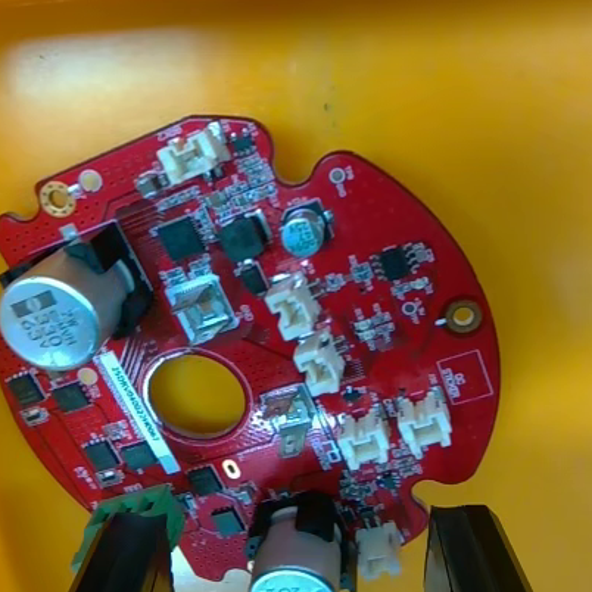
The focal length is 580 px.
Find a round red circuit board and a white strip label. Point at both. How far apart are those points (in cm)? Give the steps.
Round red circuit board: pixel (248, 357), depth ≈ 10.1 cm
White strip label: pixel (137, 411), depth ≈ 10.8 cm
Difference across the image ≈ 2.4 cm
Depth difference = 10.8 − 10.1 = 0.7 cm
Distance = √(difference across the image² + depth difference²) = √(2.4² + 0.7²) = 2.5 cm
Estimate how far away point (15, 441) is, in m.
0.117
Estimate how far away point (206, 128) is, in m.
0.089
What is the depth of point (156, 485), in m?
0.114
